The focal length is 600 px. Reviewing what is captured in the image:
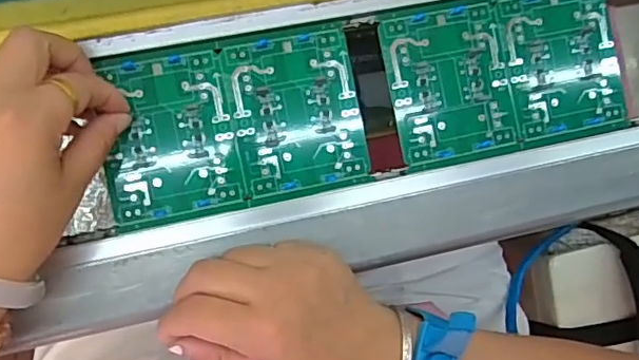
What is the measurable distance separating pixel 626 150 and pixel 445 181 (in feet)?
0.38

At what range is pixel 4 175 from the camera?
250mm

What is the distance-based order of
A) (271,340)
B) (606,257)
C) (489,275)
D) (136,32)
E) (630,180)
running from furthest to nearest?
1. (606,257)
2. (489,275)
3. (630,180)
4. (136,32)
5. (271,340)

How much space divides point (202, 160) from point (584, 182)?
8.84 inches

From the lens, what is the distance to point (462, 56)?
354 mm

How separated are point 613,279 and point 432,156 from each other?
1.113 feet

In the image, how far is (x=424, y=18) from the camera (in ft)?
1.15

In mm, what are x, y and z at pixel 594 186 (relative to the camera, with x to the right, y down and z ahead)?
(164, 4, 355)

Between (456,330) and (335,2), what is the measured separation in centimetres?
19.0

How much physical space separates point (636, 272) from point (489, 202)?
0.31 metres

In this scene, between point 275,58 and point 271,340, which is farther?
point 275,58

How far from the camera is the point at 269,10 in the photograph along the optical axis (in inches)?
12.99

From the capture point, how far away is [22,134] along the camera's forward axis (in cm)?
25.2

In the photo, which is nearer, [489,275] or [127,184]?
[127,184]

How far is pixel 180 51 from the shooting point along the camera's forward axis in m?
0.33

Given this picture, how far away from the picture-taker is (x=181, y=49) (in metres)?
0.33

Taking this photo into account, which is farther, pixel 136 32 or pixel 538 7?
pixel 538 7

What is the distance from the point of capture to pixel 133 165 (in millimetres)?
331

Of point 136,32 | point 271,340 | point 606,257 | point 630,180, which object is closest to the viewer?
point 271,340

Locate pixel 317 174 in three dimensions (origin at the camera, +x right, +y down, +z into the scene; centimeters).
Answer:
(-0.1, -0.3, 34.2)

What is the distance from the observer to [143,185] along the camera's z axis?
13.07 inches

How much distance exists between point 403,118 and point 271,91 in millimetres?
78

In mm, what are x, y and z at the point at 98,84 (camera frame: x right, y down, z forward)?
(-109, -47, 297)
